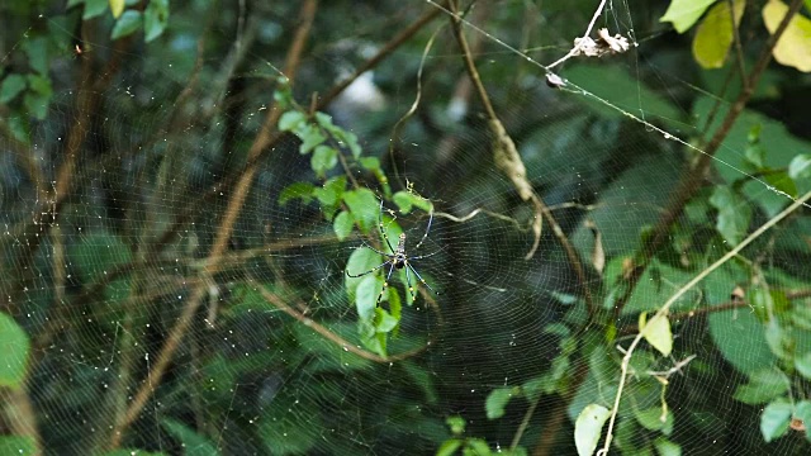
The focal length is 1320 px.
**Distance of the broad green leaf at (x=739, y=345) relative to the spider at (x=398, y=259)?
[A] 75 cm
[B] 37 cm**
[B] 37 cm

